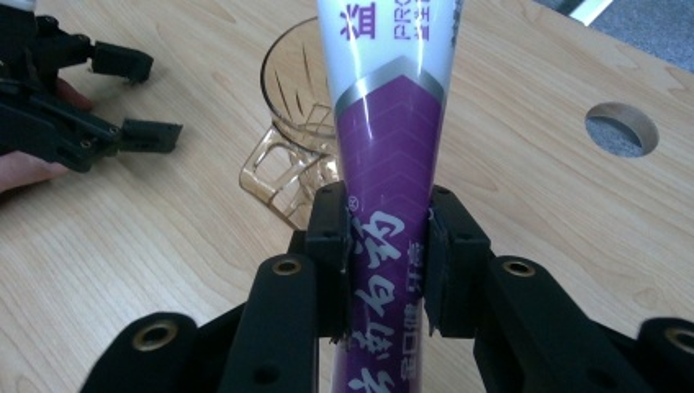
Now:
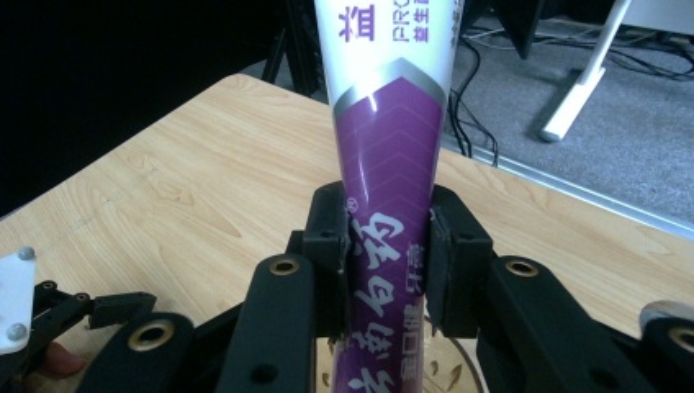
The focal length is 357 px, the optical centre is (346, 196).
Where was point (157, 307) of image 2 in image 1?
[155, 72]
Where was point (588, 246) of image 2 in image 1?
[563, 57]
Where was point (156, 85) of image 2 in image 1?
out of view
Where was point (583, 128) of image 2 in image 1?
[612, 19]
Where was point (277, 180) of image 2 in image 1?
out of view
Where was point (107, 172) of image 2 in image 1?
out of view
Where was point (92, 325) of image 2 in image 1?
[96, 65]
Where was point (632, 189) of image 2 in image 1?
hidden
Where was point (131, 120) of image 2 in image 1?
out of view
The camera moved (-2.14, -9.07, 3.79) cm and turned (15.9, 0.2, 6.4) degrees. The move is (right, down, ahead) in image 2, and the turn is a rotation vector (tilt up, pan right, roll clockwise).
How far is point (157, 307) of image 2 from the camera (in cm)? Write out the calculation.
Match in image 1: (155, 72)
Lens distortion: small
Corrected for the turn = (155, 72) rotated by (-15.9, -0.2, -6.4) degrees = (156, 196)
Disparity in y = 196 - 307 = -111 px
Pixels from centre = 196 - 196 = 0 px
Depth = (focal length * move down - pixels from centre * move ahead) / disparity = (357 * (-9.07) - 0 * 3.79) / (-111) = (-3237.99 - 0) / (-111) = -3237.99 / (-111) = 29.2 cm
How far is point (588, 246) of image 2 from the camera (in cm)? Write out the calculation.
Match in image 1: (563, 57)
Lens distortion: small
Corrected for the turn = (563, 57) rotated by (-15.9, -0.2, -6.4) degrees = (535, 141)
Disparity in y = 141 - 246 = -105 px
Pixels from centre = 141 - 196 = -55 px
Depth = (focal length * move down - pixels from centre * move ahead) / disparity = (357 * (-9.07) - (-55) * 3.79) / (-105) = (-3237.99 - (-208.45)) / (-105) = -3029.54 / (-105) = 28.9 cm
